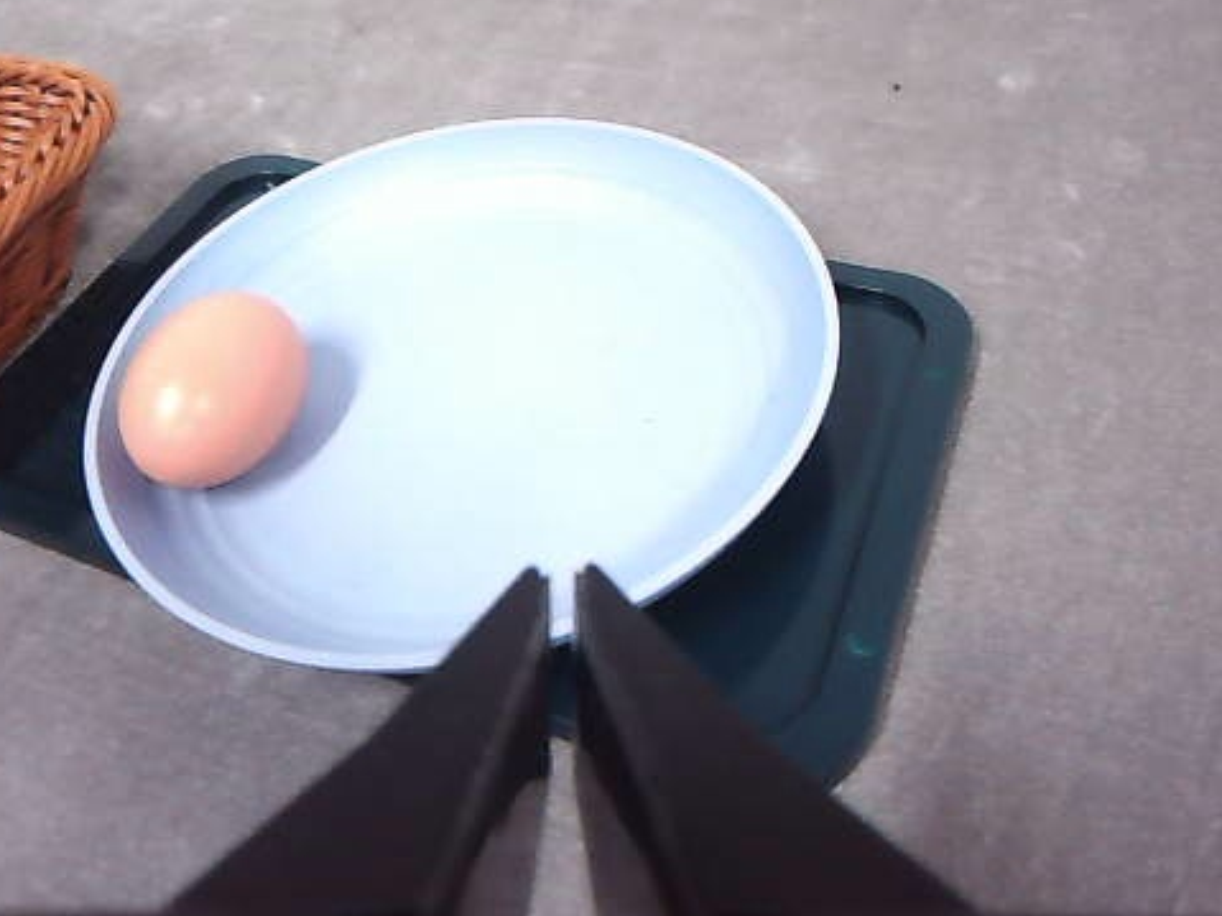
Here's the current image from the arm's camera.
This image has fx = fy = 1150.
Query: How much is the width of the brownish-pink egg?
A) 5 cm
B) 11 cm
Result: A
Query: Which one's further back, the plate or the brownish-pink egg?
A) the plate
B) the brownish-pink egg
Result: A
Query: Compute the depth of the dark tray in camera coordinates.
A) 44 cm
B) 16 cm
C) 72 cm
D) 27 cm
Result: D
